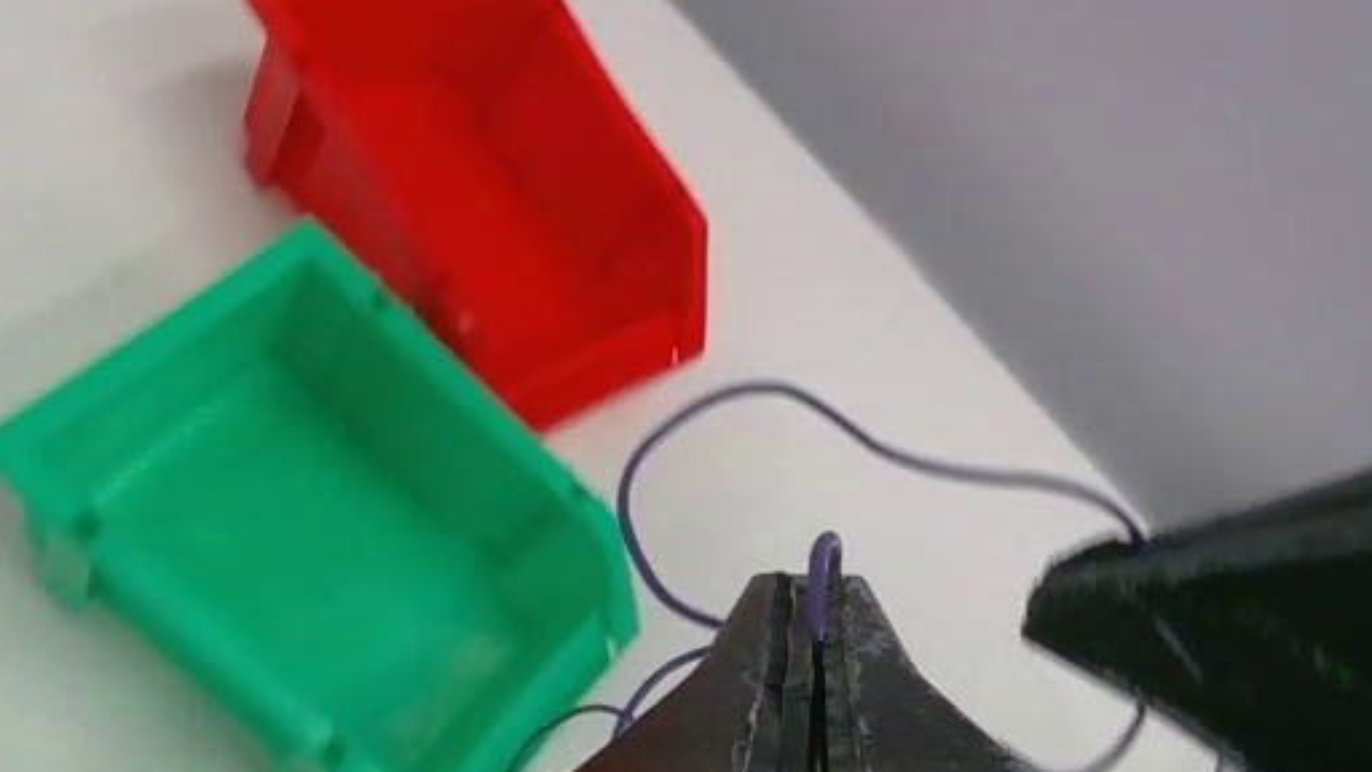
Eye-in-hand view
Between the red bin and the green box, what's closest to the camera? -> green box
